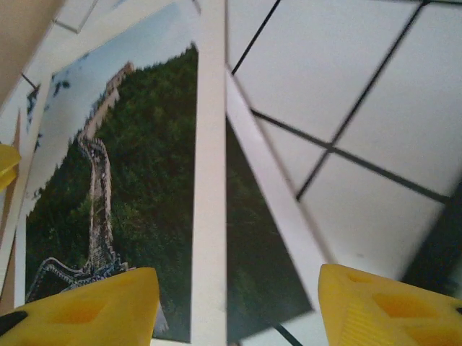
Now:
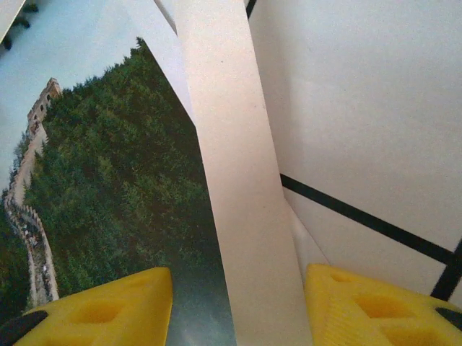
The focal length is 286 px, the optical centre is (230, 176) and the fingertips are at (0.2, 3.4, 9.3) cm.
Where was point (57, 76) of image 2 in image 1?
[133, 59]
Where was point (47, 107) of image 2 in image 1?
[122, 78]
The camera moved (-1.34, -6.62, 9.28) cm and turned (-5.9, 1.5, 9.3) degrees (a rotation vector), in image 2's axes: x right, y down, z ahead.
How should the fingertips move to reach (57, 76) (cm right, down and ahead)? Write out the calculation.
Match in image 1: (133, 59)
Lens distortion: small
With the camera's turn undone = (133, 59) rotated by (5.9, -1.5, -9.3) degrees = (99, 41)
Parallax in x = 99 - 57 = 42 px
Pixels from centre = 99 - 230 = -131 px
Depth = (focal length × move right - pixels from centre × move ahead) / parallax = (286 × (-1.34) - (-131) × 9.28) / 42 = (-383.24 - (-1215.68)) / 42 = 832.44 / 42 = 19.8 cm
Right of the camera ≈ -12.1 cm
Down from the camera ≈ -7.1 cm
From the fingertips = (right, down, depth) - fingertips = (-12.1, -7.1, 19.8) - (0.2, 3.4, 9.3) = (-12.3, -10.5, 10.5) cm
Is that point where the fingertips would close? no
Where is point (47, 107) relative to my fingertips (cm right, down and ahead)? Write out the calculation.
Match in image 1: (122, 78)
Lens distortion: small
With the camera's turn undone = (122, 78) rotated by (5.9, -1.5, -9.3) degrees = (91, 63)
Parallax in x = 91 - 47 = 44 px
Pixels from centre = 91 - 230 = -139 px
Depth = (focal length × move right - pixels from centre × move ahead) / parallax = (286 × (-1.34) - (-139) × 9.28) / 44 = (-383.24 - (-1289.92)) / 44 = 906.68 / 44 = 20.6 cm
Right of the camera ≈ -13.4 cm
Down from the camera ≈ -5.0 cm
From the fingertips = (right, down, depth) - fingertips = (-13.4, -5.0, 20.6) - (0.2, 3.4, 9.3) = (-13.6, -8.4, 11.3) cm
Is that point where the fingertips would close? no
